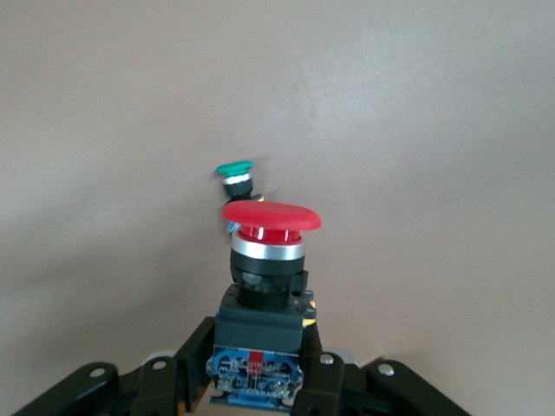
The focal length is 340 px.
the red cap @ <270, 217> distance to camera: 4.9 inches.
the surface at <432, 321> to the red cap @ <270, 217> dist: 13.5 inches.
the surface at <170, 107> distance from viewpoint: 13.5 inches.
farthest of the surface at <472, 400> and the surface at <157, 117>: The surface at <472, 400>.
the surface at <492, 256> depth: 14.9 inches.
the surface at <215, 195> camera range: 14.1 inches.
depth at the surface at <432, 321>: 15.2 inches.
